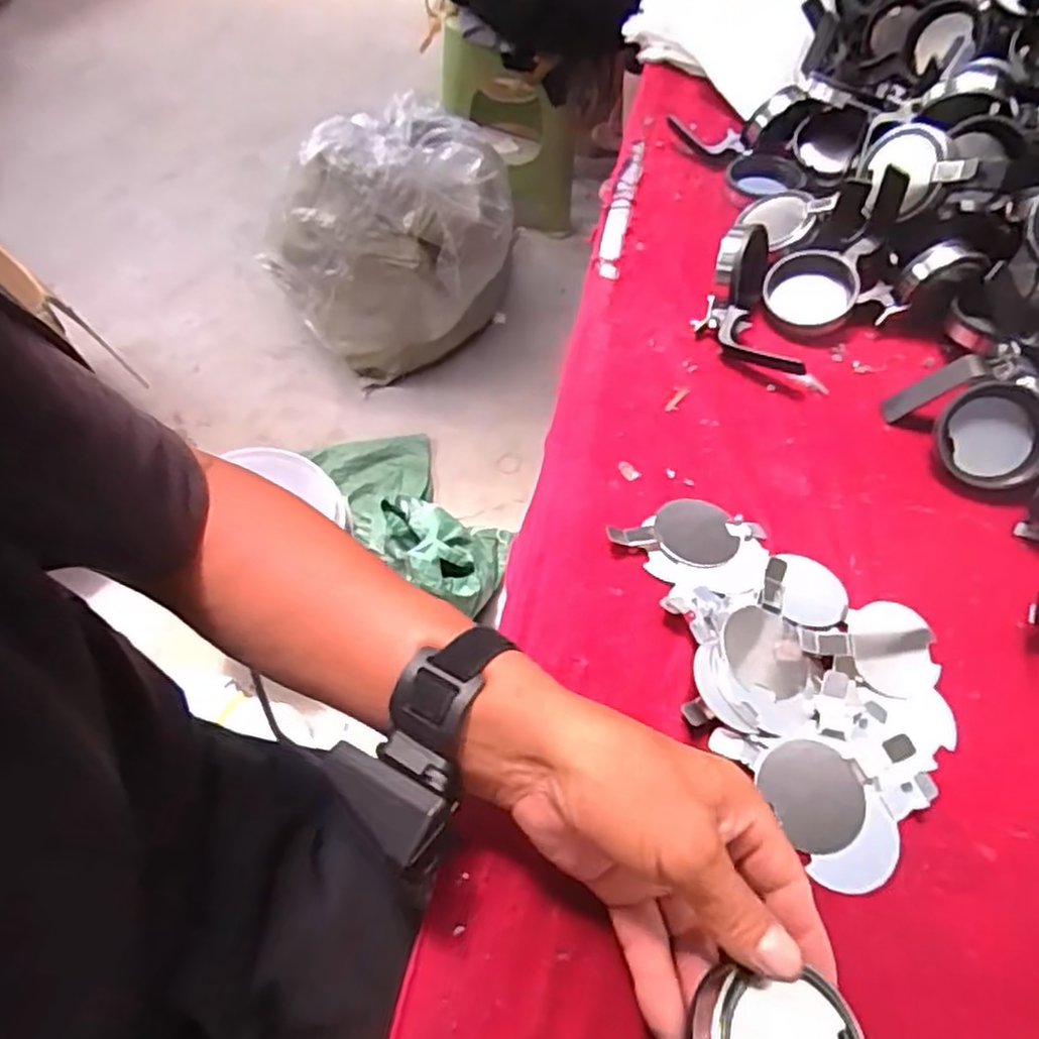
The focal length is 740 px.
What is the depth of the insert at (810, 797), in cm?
38.6
